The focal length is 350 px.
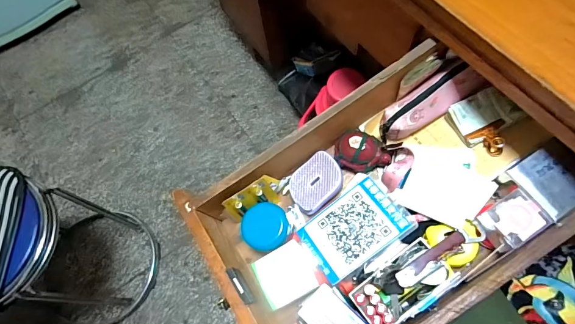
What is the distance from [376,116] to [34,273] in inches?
28.42

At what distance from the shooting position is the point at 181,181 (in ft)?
3.971

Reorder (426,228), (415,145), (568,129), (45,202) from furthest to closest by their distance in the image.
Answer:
(45,202)
(415,145)
(426,228)
(568,129)

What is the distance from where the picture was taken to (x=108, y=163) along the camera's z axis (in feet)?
4.136

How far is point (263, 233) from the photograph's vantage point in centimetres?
50.1

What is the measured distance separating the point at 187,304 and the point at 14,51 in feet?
4.228

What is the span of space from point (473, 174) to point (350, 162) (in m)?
0.171

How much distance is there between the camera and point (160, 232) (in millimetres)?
1146

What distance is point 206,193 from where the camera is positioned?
0.488 m

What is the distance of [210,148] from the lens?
1.262m

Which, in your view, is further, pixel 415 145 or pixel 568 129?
pixel 415 145

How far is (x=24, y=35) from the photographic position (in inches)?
59.23

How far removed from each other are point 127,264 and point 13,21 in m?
1.138

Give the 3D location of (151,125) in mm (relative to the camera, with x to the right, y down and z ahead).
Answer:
(-505, -135, 1315)

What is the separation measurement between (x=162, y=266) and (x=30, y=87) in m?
0.920

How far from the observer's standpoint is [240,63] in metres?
1.402

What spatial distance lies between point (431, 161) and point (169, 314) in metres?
0.904

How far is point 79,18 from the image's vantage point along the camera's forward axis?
1.520 meters

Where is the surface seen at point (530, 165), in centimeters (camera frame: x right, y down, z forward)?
(30.4, 0.6, 43.7)

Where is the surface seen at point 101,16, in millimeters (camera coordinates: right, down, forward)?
(-790, -611, 1523)

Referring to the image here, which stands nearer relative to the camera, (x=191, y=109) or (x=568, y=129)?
(x=568, y=129)

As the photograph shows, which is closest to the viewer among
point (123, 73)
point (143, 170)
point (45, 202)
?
point (45, 202)

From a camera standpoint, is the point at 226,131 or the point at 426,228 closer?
the point at 426,228
